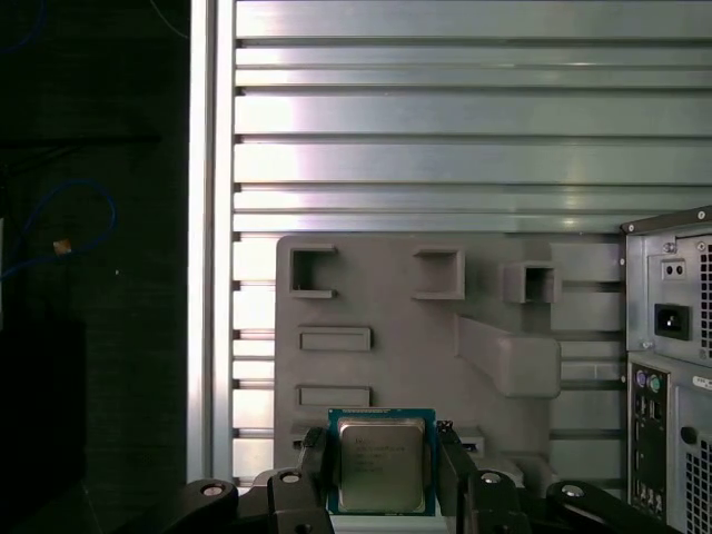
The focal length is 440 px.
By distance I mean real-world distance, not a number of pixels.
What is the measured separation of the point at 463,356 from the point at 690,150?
0.832 feet

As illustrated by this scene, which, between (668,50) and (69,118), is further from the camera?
(69,118)

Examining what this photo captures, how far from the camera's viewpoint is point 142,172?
121.6 cm

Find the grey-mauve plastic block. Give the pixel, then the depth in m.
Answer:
(423,356), 0.347 m

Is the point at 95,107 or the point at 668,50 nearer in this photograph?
the point at 668,50

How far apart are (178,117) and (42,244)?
1.698 feet

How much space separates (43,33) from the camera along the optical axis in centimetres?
123.0

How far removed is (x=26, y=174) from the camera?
3.984 feet

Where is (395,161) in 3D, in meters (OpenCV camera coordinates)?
(0.032, -0.090, 0.358)

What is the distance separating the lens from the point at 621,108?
0.356 meters

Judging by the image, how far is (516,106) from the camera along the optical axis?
1.172 feet

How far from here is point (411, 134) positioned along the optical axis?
358mm

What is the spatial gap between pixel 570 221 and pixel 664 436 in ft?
0.553

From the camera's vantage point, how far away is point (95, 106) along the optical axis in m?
1.223

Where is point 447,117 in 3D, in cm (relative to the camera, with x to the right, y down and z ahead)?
(7.4, -12.6, 35.8)

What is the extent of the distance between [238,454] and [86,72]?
130.6cm

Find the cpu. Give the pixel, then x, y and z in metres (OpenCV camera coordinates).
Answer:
(381,465), at (0.008, 0.066, 0.150)

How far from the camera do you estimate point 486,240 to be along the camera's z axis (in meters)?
0.350

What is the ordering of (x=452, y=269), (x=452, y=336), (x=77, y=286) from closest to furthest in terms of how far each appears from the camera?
(x=452, y=269) < (x=452, y=336) < (x=77, y=286)
